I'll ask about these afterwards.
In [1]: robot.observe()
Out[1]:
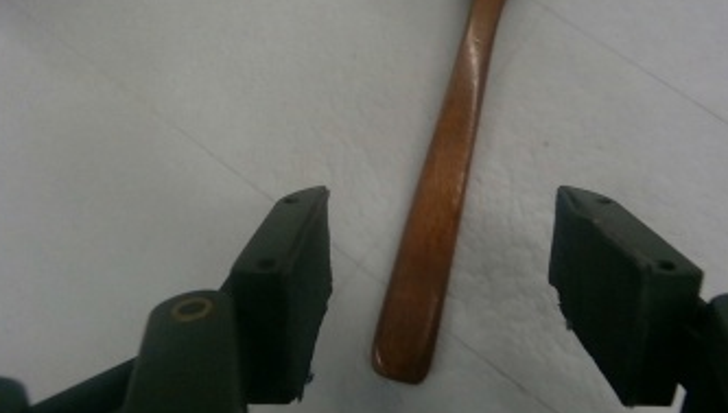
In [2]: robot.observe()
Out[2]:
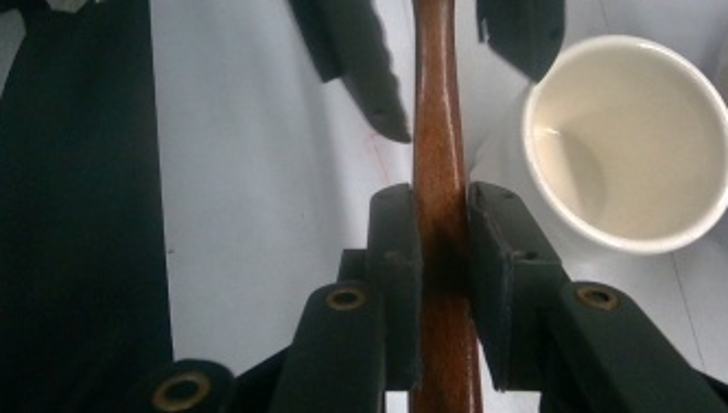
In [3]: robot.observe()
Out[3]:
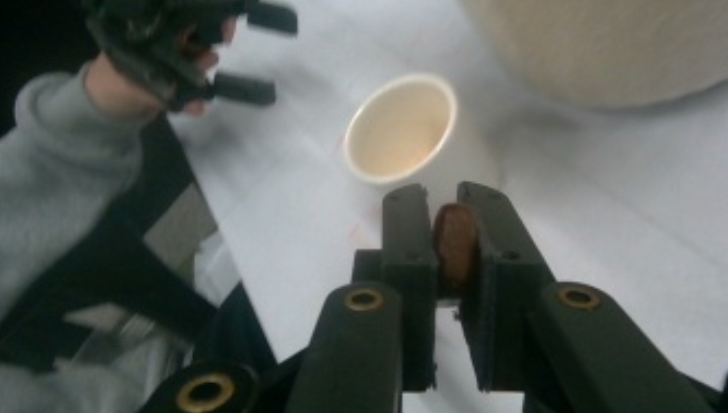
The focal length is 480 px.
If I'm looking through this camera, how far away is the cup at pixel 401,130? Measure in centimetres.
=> 26.7 centimeters
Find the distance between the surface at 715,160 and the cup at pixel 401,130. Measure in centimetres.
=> 15.5 centimeters
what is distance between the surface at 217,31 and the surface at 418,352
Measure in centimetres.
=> 36.4 centimeters
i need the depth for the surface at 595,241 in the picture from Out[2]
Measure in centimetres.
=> 12.0 centimeters
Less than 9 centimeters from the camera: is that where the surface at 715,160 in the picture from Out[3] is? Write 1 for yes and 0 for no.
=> 0
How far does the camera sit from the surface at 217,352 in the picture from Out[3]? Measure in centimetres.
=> 45.0 centimeters
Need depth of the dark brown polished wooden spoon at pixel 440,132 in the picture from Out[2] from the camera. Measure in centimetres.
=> 9.3 centimeters
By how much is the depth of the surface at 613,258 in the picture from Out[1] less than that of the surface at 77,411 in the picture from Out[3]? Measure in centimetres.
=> 36.2 centimeters
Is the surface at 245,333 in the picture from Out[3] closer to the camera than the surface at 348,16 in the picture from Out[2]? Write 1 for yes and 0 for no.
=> 0
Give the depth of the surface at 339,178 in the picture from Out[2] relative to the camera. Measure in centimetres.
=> 19.2 centimeters
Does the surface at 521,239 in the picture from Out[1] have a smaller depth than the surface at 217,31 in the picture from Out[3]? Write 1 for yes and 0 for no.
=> 1
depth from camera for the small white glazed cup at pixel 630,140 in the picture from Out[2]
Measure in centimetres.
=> 16.2 centimeters
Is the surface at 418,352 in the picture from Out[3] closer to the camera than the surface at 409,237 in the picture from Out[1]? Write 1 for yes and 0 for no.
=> 1
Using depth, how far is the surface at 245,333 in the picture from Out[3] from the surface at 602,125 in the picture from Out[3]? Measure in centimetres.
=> 34.2 centimeters
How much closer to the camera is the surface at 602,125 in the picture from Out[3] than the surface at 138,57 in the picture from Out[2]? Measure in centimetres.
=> 5.4 centimeters
